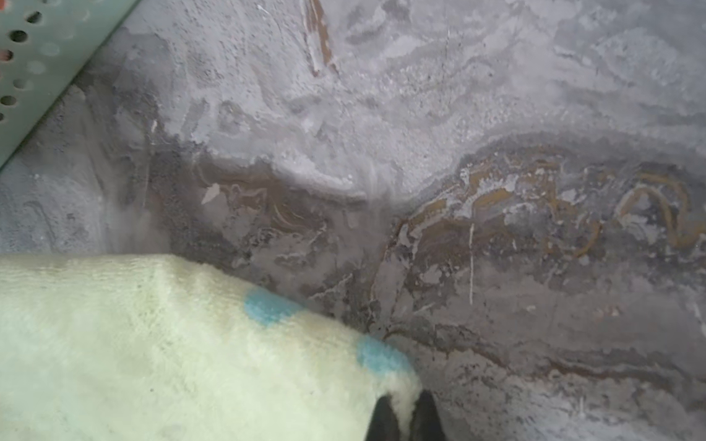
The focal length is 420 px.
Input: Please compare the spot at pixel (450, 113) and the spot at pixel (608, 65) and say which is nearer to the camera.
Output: The spot at pixel (608, 65).
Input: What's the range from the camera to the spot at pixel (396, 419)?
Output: Approx. 3.5 in.
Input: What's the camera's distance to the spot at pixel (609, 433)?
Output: Approx. 4.9 in.
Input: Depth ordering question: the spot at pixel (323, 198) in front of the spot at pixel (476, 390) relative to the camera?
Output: No.
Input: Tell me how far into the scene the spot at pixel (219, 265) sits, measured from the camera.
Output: Approx. 8.3 in.
